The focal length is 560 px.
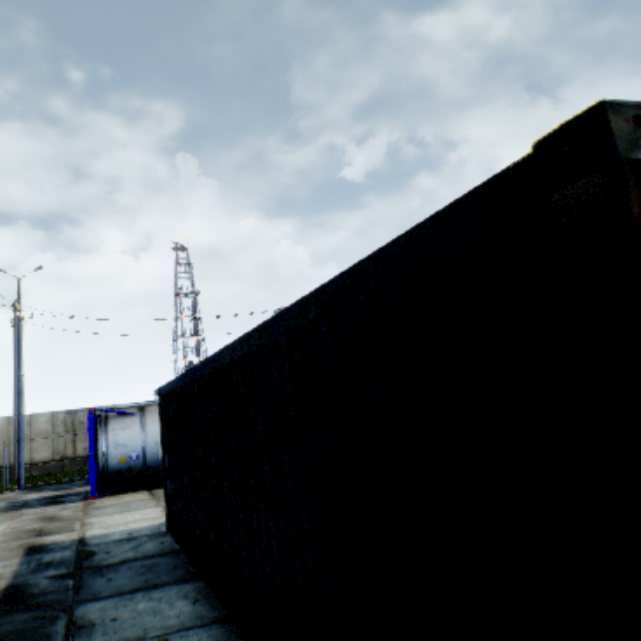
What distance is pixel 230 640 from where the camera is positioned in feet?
19.9

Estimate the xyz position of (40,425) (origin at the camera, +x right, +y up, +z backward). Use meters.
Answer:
(-17.13, -6.24, -33.05)

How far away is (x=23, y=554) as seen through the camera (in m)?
11.2

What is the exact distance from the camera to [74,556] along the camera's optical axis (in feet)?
34.8

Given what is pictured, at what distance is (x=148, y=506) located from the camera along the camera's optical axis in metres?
16.0

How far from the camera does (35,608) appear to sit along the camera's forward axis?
25.2ft

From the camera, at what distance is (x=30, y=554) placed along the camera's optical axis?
11135mm

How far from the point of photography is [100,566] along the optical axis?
31.5ft

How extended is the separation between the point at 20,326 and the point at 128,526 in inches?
640

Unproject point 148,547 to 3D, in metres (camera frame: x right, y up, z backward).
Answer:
(-3.31, -4.22, -10.70)

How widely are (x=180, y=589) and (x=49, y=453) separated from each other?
2925cm

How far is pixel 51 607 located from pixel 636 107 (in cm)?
883

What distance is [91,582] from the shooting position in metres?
8.71

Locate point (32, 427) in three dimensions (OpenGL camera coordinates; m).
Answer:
(-17.58, -6.32, -32.86)

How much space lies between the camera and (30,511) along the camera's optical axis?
691 inches
